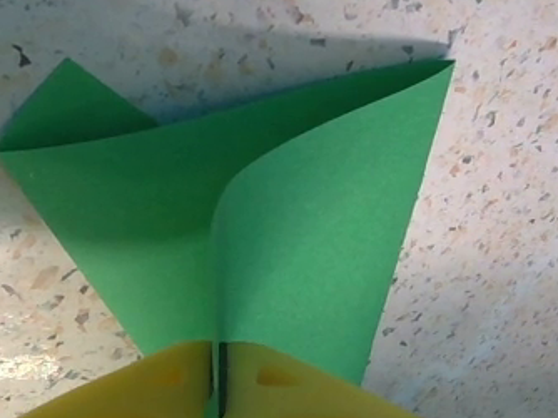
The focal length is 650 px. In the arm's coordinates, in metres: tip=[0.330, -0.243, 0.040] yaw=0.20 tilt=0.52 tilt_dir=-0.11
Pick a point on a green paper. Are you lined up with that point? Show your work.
Green paper: at (246, 223)
Going straight down, the gripper lands at: (150, 264)
Error right in the image: about 0.019 m
Error up in the image: about 0.001 m
Image right, in the arm's axes = (cos(yaw), sin(yaw)) = (cos(0.20), sin(0.20)) = (0.980, 0.199)
Image up, in the arm's axes = (-sin(yaw), cos(yaw)) = (-0.199, 0.980)
Move = error right * image right + error up * image up = 0.019 * (0.980, 0.199) + 0.001 * (-0.199, 0.980) = (0.018, 0.005) m
Goal = tip + move = (0.330, -0.243) + (0.018, 0.005) = (0.348, -0.238) m
Length of the move = sqrt(0.018^2 + 0.005^2) = 0.019 m
Lined up (within 0.02 m)? 0.019 < 0.02, so yes
